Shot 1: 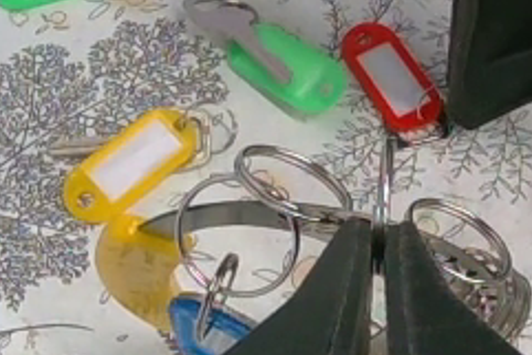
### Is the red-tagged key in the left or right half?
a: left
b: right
b

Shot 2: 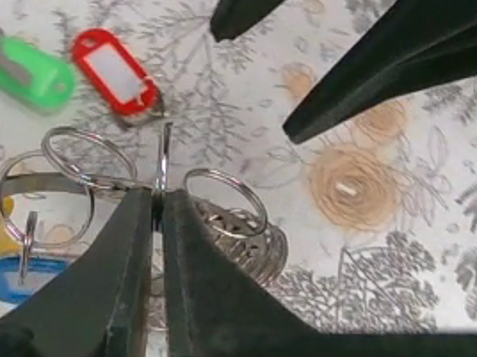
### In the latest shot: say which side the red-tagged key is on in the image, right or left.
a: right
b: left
b

